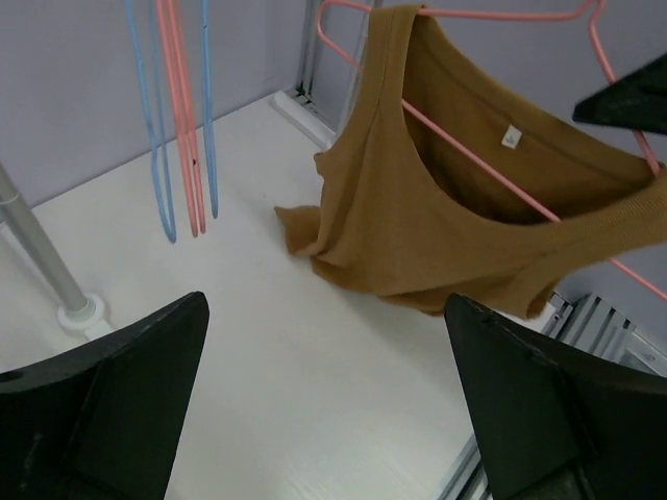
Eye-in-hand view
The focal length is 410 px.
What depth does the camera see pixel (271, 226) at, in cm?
Pixel (271, 226) sits about 68.8 cm away.
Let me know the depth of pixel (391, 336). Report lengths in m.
Roughly 0.619 m.
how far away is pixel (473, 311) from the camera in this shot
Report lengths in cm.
12.8 cm.
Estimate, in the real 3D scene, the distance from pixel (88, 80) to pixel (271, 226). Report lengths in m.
approx 0.332 m
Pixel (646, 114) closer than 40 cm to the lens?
Yes
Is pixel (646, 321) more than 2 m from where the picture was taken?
No
